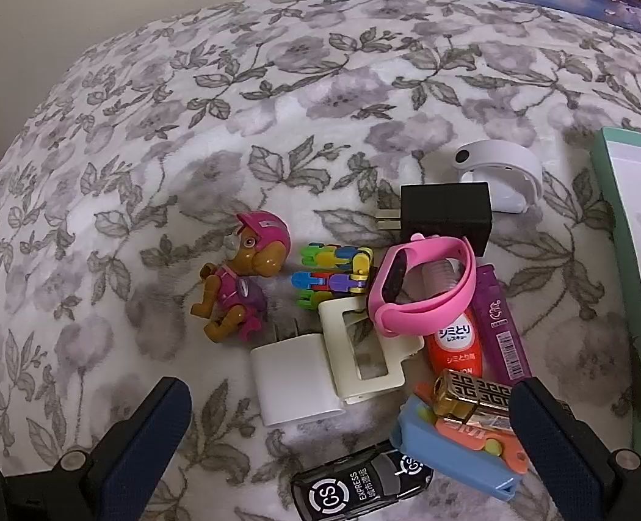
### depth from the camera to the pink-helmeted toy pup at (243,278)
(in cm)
21.4 cm

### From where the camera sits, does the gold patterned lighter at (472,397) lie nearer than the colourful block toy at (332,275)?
Yes

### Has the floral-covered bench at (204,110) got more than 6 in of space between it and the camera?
Yes

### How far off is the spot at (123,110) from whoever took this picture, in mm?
383 mm

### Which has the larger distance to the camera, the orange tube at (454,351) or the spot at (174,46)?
The spot at (174,46)

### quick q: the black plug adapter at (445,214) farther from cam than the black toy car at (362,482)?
Yes

